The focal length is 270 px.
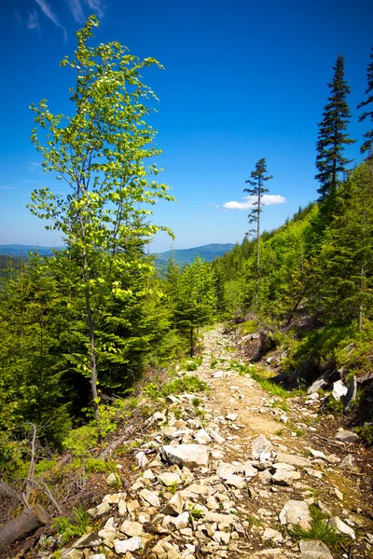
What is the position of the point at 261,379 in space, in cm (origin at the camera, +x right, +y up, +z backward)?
(320, -428, -1153)

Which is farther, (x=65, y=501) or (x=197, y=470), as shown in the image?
(x=197, y=470)

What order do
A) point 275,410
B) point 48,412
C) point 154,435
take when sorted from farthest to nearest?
1. point 48,412
2. point 275,410
3. point 154,435

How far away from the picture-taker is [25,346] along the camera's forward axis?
35.1 feet

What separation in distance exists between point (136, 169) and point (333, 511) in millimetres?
6765

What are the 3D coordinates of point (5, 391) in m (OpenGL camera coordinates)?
(-6.20, -3.84, -9.24)

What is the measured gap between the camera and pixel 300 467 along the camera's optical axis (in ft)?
17.2

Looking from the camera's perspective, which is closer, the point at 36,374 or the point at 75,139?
the point at 75,139

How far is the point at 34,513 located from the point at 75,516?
0.57 meters

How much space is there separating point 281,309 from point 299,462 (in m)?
18.4

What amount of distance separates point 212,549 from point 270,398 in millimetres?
6469

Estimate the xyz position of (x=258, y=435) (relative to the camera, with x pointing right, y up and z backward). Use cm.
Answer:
(175, -377, -653)

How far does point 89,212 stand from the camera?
580 cm

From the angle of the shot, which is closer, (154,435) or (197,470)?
(197,470)

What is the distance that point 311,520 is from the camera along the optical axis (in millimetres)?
3830

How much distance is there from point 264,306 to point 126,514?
961 inches

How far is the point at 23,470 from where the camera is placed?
640 cm

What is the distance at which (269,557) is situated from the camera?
332cm

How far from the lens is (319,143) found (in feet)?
92.8

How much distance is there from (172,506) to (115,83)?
7.52 meters

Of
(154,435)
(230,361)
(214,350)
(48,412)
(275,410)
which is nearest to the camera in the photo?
(154,435)

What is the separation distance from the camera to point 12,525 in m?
3.68

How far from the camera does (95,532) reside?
365 cm
